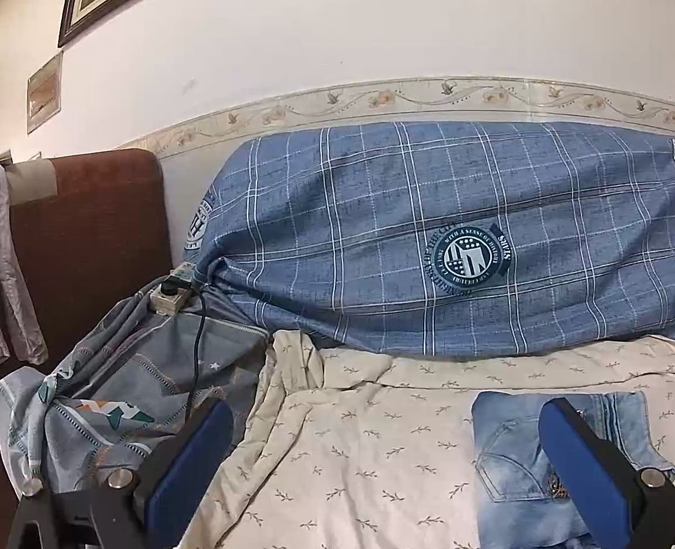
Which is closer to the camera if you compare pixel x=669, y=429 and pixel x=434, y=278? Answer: pixel x=669, y=429
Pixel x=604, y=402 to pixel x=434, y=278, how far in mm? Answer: around 361 mm
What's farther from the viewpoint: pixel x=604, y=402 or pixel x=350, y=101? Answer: pixel x=350, y=101
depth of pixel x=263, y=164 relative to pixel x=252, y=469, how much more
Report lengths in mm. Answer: around 317 mm
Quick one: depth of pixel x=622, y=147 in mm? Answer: around 550 mm
